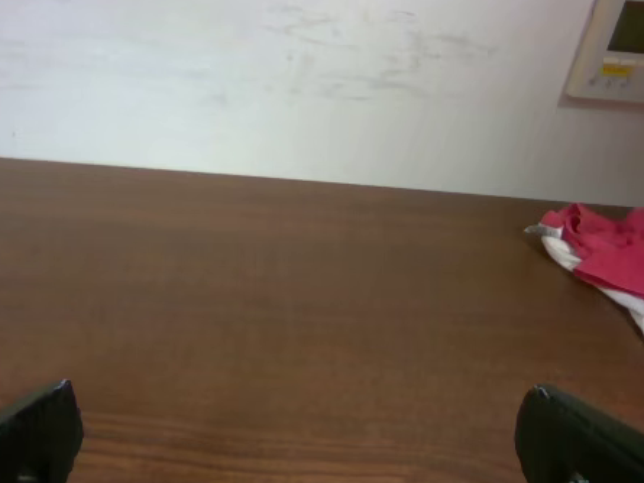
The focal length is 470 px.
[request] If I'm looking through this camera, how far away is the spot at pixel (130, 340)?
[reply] 33.9 centimetres
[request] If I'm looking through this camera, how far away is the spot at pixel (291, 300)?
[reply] 40.3 centimetres
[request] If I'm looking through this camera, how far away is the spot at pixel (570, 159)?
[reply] 64.0 centimetres
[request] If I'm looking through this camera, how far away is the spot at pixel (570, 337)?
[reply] 40.4 centimetres
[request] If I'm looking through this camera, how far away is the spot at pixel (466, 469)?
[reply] 28.3 centimetres
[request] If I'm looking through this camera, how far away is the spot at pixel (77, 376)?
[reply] 30.5 centimetres
